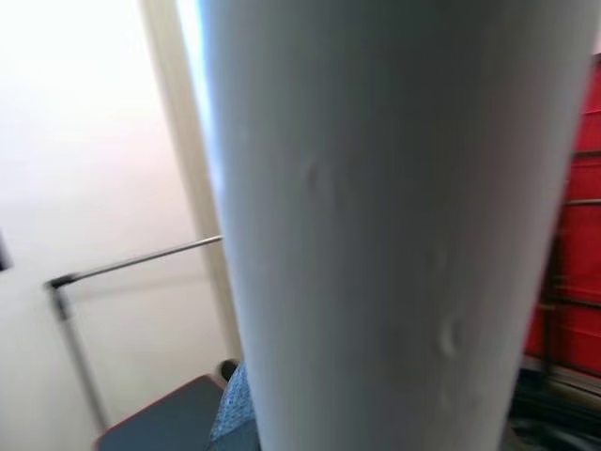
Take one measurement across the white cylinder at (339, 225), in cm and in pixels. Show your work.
Real span ≈ 6.4 cm
Edges: (223, 225), (551, 225)
Span in the image = 551 - 223 = 328 px
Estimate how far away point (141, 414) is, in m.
0.841
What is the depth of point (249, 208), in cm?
6.9
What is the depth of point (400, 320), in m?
0.068
